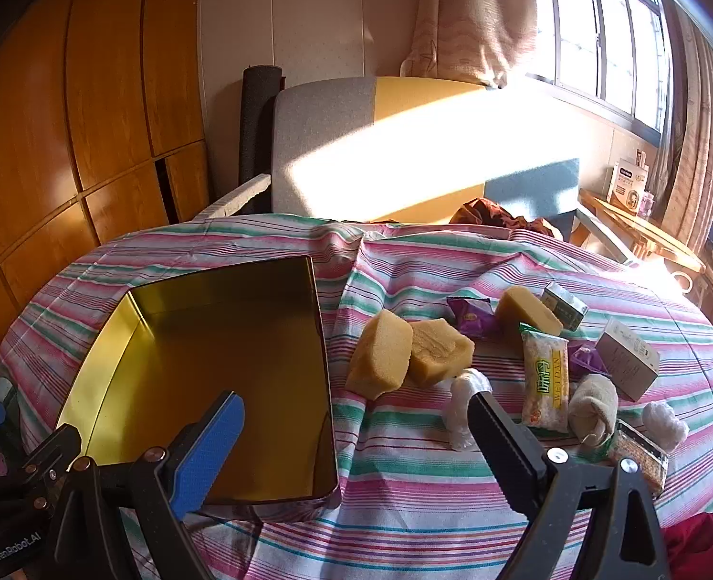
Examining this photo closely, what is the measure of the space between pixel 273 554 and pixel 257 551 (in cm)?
1.2

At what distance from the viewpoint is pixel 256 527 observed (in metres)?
0.149

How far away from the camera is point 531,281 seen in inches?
16.01

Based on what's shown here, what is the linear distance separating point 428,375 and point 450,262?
0.247 meters

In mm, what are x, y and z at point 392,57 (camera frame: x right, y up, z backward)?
(143, 945, -904)

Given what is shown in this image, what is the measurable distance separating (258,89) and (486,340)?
1.207 m

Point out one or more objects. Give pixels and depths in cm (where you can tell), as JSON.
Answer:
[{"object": "rolled beige cloth", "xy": [595, 404], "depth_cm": 18.1}, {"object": "small white wad", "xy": [462, 395], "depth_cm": 20.7}, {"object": "grey carton", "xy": [626, 359]}, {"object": "green-and-white snack bag", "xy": [545, 381], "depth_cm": 21.5}, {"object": "purple snack packet", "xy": [471, 316], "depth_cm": 29.7}]

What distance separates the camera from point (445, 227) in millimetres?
554

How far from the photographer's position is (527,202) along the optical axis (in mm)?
851

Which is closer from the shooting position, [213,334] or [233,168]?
[213,334]

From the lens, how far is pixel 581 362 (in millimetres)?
236

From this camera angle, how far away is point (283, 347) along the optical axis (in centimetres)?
30.4

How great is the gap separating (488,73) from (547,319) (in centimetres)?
97.9

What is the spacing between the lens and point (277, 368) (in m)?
0.280

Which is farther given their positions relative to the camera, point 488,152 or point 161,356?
point 488,152

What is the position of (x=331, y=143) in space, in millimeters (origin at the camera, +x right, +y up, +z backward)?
(-84, 509, -923)

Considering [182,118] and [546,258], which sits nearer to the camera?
[546,258]

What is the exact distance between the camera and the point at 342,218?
103.7cm
